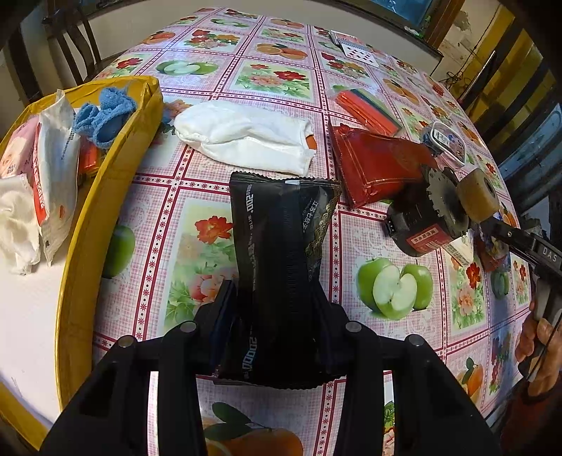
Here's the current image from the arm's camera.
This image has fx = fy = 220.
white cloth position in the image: column 245, row 137
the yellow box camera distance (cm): 10.1
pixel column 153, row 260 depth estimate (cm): 12.6
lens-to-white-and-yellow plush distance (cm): No white-and-yellow plush in view
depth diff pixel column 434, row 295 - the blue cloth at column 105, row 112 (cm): 4.3
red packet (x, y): column 376, row 164
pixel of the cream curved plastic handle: Can't see any cream curved plastic handle
